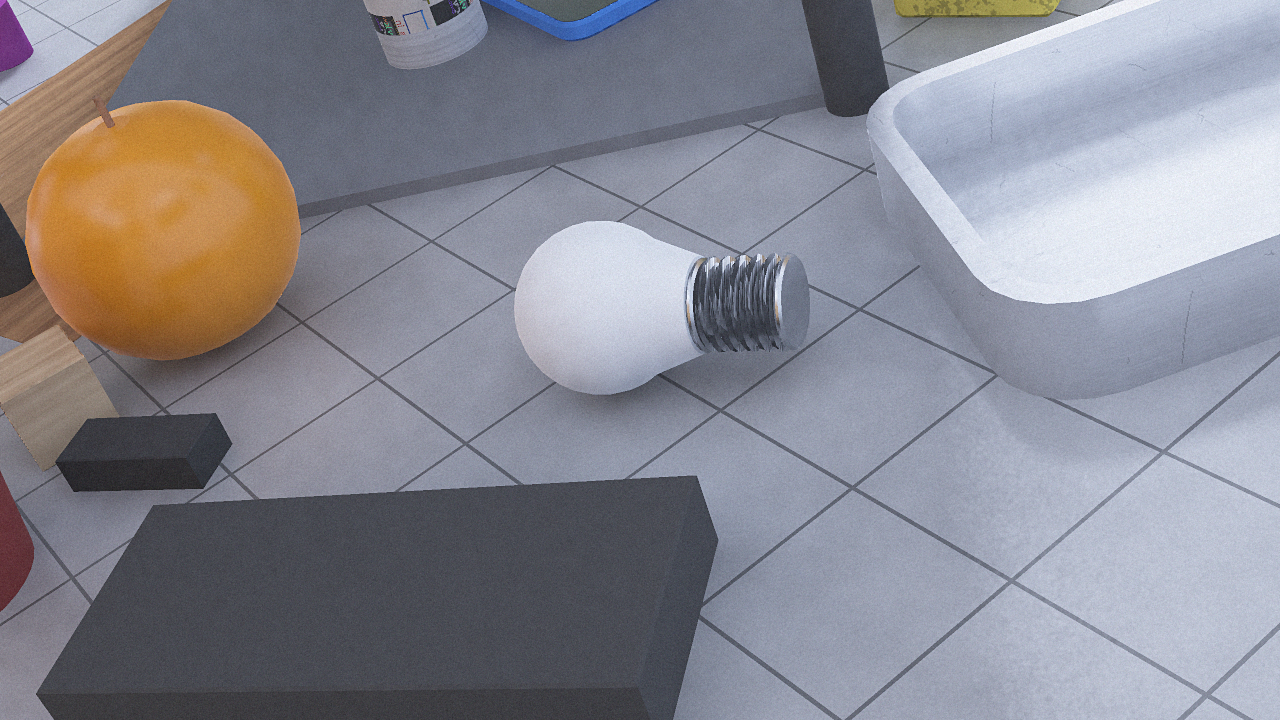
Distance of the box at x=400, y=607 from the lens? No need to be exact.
The box at x=400, y=607 sits about 0.38 m away.
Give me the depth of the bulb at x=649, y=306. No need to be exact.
0.43 m from the camera.
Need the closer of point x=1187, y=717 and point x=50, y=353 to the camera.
Point x=1187, y=717 is the nearer one.
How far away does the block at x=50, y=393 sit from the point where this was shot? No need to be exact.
Around 0.50 m.
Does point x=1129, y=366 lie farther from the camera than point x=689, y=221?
nope
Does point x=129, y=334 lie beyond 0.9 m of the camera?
nope
